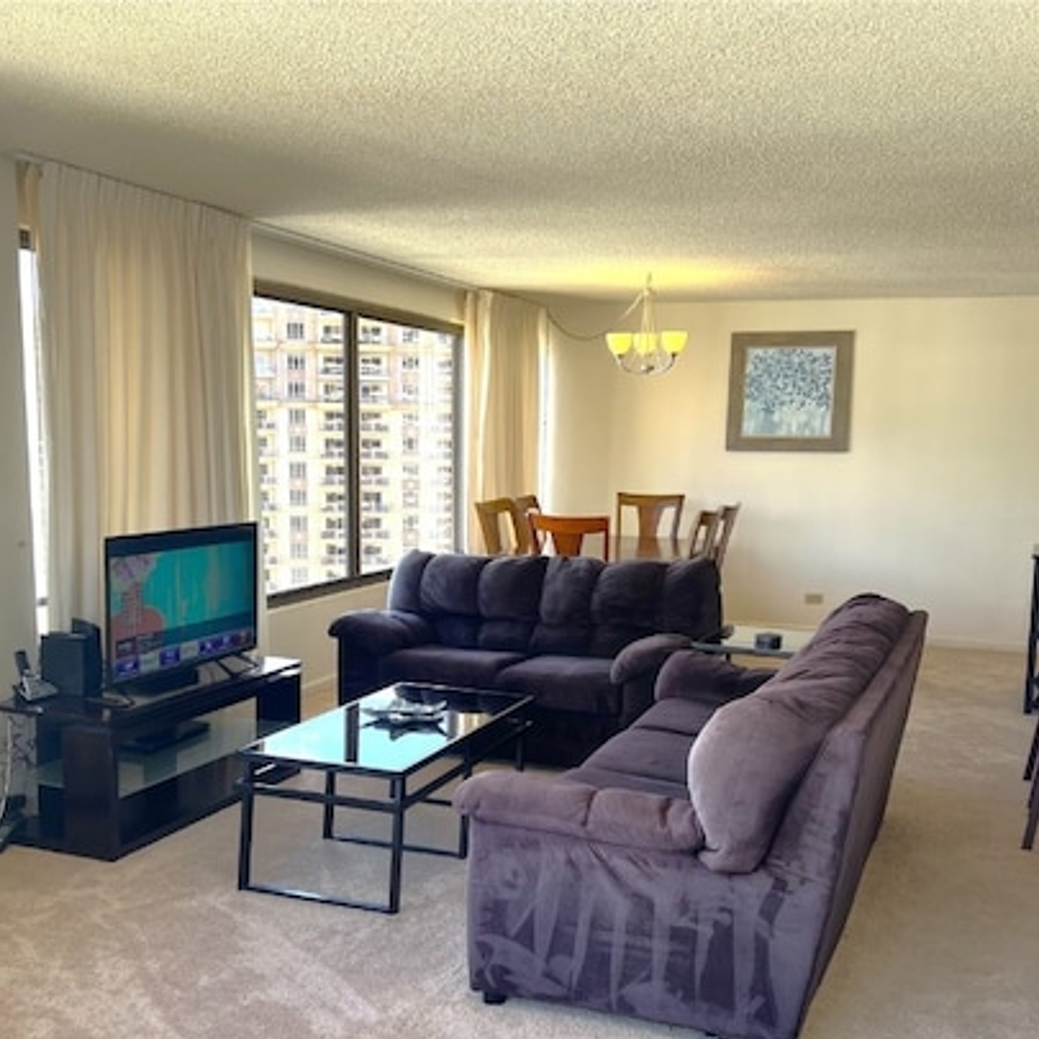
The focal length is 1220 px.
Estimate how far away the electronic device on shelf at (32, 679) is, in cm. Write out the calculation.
Endpoints: (14, 651), (51, 698)
Real span: about 20.3 cm
Apparent span = sqrt((51 - 14)^2 + (698 - 651)^2) = 60 px
Depth = focal length * real span / apparent span = 1220 * 20.3 / 60 = 412.8 cm
